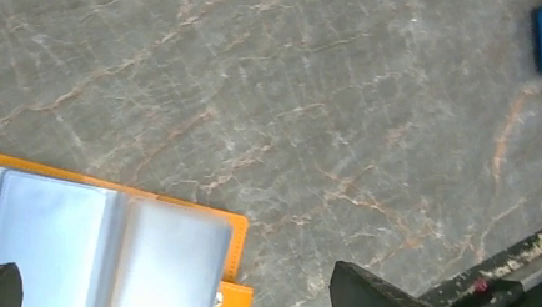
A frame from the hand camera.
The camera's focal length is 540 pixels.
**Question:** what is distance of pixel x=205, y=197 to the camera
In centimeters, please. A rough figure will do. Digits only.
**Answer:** 32

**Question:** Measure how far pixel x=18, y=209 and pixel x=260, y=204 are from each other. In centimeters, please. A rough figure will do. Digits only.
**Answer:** 15

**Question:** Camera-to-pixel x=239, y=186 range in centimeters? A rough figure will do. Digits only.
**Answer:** 33

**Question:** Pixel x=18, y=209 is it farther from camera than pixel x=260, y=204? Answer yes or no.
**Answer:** no

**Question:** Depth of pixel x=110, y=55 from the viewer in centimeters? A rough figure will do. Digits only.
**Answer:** 29

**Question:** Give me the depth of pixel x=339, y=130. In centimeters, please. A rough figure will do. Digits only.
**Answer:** 37

